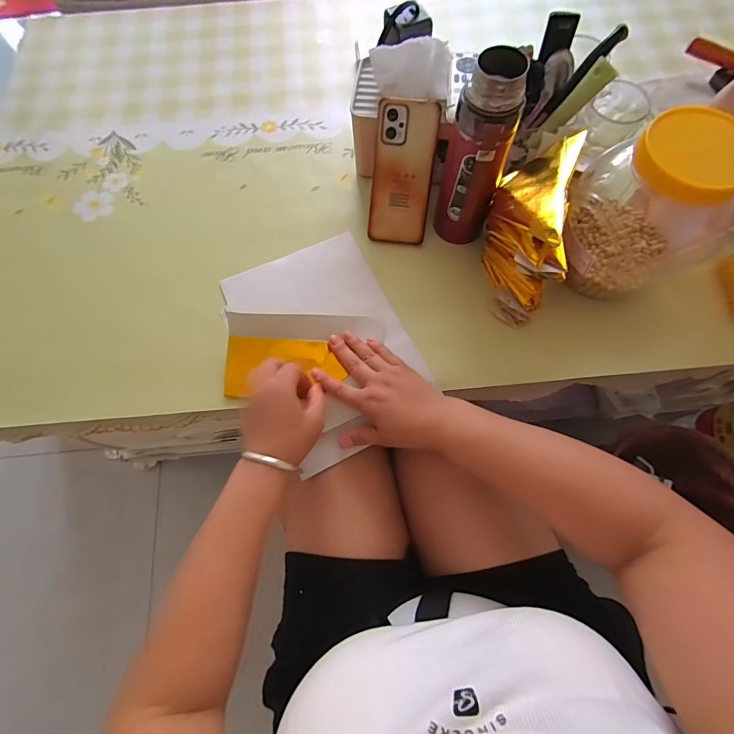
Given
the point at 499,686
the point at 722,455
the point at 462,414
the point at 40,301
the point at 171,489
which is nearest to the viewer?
the point at 499,686

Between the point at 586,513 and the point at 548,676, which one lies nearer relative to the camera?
the point at 548,676

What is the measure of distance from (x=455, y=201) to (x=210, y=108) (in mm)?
457

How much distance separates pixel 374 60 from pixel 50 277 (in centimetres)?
52.0

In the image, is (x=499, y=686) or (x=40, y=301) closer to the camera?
(x=499, y=686)

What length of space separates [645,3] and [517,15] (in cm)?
21.5

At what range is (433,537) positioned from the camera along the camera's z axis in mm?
472

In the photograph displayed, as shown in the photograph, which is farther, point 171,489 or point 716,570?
point 171,489

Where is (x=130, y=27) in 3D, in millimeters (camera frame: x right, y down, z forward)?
(-434, -622, 737)

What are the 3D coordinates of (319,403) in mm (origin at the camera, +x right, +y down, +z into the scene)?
(-52, 40, 441)

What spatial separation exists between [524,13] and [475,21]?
0.086 m

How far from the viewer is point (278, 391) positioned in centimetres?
40.6

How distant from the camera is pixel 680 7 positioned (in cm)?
68.9

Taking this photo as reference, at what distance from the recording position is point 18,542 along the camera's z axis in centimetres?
107.9

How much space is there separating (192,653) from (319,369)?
0.951ft

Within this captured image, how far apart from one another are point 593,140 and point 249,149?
0.491 metres

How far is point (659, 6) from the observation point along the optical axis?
69.5cm

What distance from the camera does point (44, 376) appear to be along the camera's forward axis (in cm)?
53.2

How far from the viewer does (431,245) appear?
54.9cm

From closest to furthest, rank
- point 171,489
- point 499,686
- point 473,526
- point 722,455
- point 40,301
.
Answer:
1. point 499,686
2. point 473,526
3. point 40,301
4. point 722,455
5. point 171,489

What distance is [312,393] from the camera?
45.1 centimetres

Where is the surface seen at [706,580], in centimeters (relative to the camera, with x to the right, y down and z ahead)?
(22.5, 14.1, 26.6)

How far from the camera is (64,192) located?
0.609m
